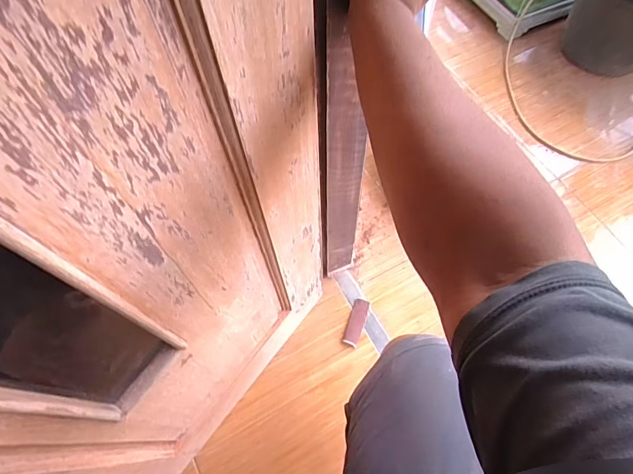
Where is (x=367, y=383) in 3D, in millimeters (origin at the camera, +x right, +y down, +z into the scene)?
(69, 199, 555)

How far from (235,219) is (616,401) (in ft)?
1.04

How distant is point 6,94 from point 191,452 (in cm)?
71.2

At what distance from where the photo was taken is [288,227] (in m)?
0.51

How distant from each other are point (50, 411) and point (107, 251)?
14.0cm

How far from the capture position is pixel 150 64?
221mm

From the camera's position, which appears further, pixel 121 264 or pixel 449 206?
pixel 121 264

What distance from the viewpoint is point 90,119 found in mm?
210

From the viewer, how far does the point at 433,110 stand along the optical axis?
0.891 ft

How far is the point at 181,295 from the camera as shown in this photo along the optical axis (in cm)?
38.7

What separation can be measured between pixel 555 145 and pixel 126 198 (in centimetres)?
115.6

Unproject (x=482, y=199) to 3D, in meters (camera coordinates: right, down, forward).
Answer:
(0.099, -0.023, 0.244)

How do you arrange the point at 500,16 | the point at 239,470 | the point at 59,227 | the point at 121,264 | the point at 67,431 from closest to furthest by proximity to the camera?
1. the point at 59,227
2. the point at 121,264
3. the point at 67,431
4. the point at 239,470
5. the point at 500,16

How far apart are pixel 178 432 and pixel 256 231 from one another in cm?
37.2

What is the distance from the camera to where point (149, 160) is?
0.26 meters

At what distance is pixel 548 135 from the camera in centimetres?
109.9

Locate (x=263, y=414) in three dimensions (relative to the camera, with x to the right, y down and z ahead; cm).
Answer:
(-10.1, 33.9, 77.8)

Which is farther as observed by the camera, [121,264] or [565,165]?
[565,165]

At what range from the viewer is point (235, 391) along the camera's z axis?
2.459 feet

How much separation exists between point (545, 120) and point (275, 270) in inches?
37.63

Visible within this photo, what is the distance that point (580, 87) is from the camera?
117.0 centimetres

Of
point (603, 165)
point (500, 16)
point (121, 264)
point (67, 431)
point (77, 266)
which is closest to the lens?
point (77, 266)
